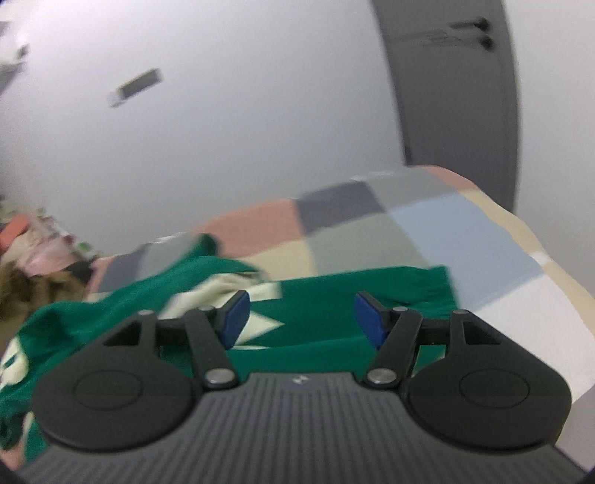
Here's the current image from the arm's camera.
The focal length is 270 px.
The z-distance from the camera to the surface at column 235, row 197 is 1.66 meters.
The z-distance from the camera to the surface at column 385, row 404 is 0.05 meters.
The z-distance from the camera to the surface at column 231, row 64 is 1.27 meters.
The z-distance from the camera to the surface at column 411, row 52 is 1.12 meters.
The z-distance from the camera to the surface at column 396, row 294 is 0.31 meters.
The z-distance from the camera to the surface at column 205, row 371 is 0.06 meters.
